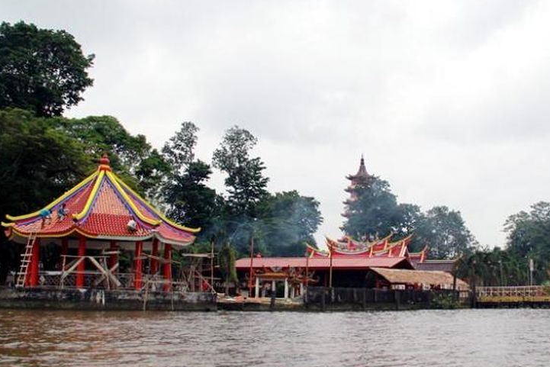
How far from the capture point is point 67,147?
39442 mm

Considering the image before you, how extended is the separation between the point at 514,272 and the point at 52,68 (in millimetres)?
45612

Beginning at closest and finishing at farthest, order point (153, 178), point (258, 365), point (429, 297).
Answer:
point (258, 365) → point (429, 297) → point (153, 178)

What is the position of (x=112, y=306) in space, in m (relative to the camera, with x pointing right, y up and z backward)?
(-7.16, -5.41, -31.47)

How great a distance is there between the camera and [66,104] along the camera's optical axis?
63618mm

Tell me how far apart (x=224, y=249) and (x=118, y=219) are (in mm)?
12106

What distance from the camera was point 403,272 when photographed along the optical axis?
5211 centimetres

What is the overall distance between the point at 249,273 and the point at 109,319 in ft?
101

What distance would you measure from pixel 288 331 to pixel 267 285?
30928mm

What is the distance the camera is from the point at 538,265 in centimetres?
7644

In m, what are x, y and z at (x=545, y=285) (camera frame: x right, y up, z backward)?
(22.58, -8.53, -59.67)

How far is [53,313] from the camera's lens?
28406 mm

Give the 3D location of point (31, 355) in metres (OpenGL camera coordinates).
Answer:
(-4.62, -3.27, -13.55)

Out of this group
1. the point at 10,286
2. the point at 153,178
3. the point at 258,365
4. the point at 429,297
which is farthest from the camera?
the point at 153,178

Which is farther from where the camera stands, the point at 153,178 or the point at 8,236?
the point at 153,178

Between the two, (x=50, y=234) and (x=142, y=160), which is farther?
(x=142, y=160)

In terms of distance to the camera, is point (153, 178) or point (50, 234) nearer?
point (50, 234)

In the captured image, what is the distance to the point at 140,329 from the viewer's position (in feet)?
70.4

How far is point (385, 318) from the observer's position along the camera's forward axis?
34.5 meters

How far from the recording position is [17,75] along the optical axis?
58177 millimetres

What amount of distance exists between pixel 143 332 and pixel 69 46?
154ft

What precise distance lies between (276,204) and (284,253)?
549 cm

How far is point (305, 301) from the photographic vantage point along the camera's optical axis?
135ft
